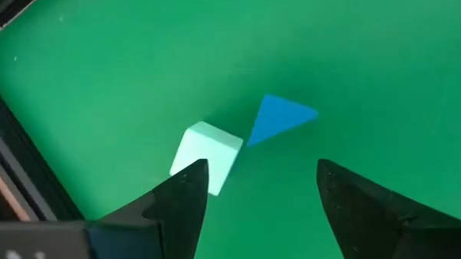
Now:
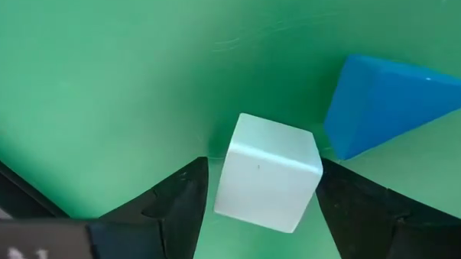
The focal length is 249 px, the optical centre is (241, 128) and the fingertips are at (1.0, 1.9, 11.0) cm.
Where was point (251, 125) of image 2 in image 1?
[203, 124]
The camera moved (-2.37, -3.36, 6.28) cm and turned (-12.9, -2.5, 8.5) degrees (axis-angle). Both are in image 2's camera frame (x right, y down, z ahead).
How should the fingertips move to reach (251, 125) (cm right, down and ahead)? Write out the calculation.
In image 1: (203, 124)
Lens distortion: small
Corrected for the turn = (203, 124) rotated by (12.9, 2.5, -8.5) degrees = (209, 72)
Parallax in y = 72 − 125 = -53 px
Pixels from centre = 72 − 128 = -56 px
Depth = (focal length × move down − pixels from centre × move ahead) / parallax = (249 × (-3.36) − (-56) × 6.28) / (-53) = (-836.64 − (-351.68)) / (-53) = -484.96 / (-53) = 9.2 cm
Right of the camera = (x − centre x) × depth / focal length = (251 − 241) × 9.2 / 249 = 0.4 cm
Down from the camera = (y − centre y) × depth / focal length = (125 − 128) × 9.2 / 249 = -0.1 cm
Offset = (right, down, depth) − fingertips = (0.4, -0.1, 9.2) − (1.0, 1.9, 11.0) = (-0.6, -2.0, -1.8) cm
Between the fingers? no
